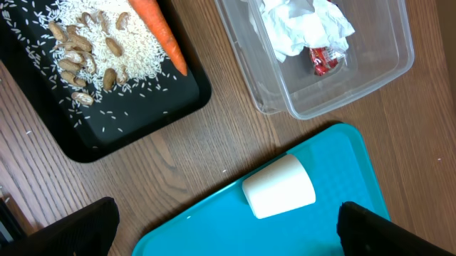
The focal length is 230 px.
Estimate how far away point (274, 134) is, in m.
0.369
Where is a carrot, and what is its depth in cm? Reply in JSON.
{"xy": [162, 34], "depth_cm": 28.3}
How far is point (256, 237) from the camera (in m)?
0.379
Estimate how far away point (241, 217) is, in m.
0.368
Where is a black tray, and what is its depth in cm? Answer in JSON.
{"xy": [86, 143], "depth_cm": 29.9}
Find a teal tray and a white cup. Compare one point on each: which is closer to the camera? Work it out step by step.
Teal tray: pixel (217, 228), depth ≈ 36.0 cm
White cup: pixel (278, 188), depth ≈ 31.9 cm
Comparison: 31.9 < 36.0
Closer: white cup
